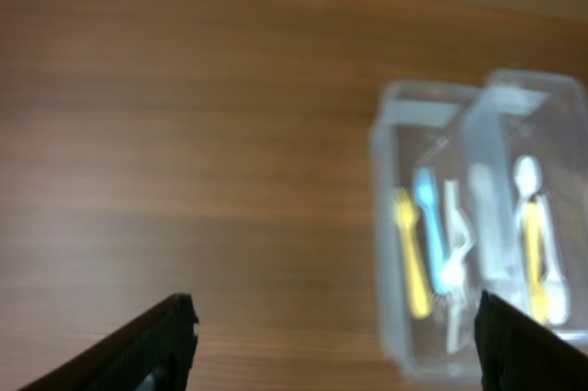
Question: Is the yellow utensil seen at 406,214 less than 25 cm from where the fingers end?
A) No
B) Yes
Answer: A

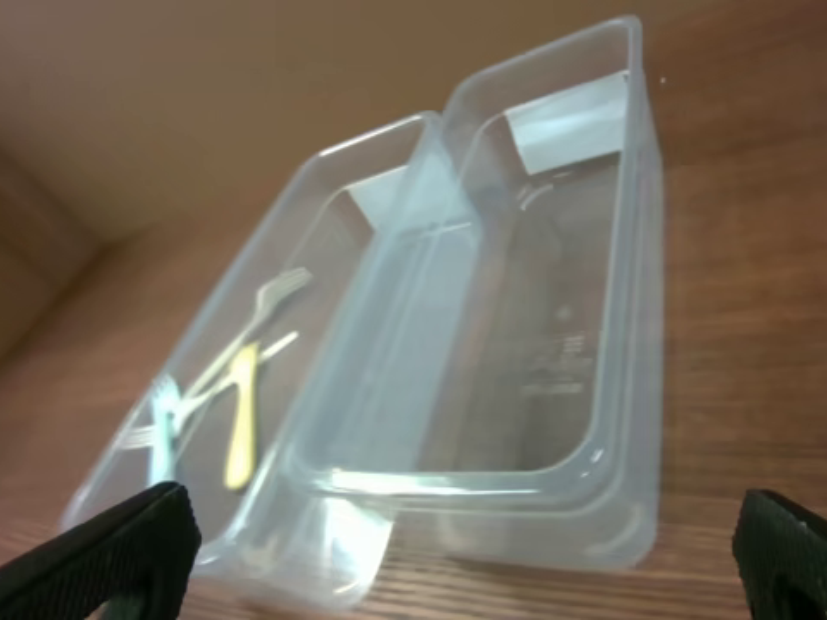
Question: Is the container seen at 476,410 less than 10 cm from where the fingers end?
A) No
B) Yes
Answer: A

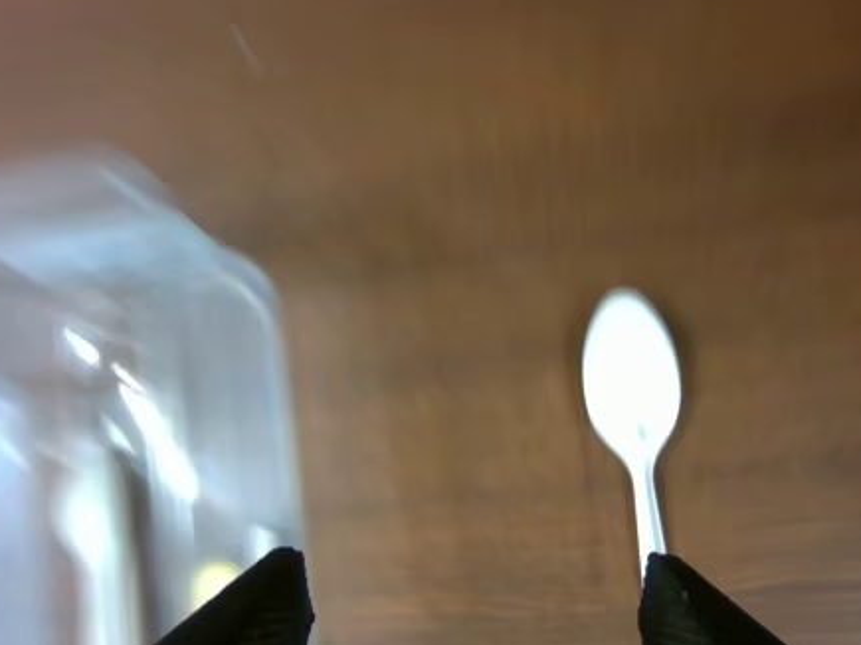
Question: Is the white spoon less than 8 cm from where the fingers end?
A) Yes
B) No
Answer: B

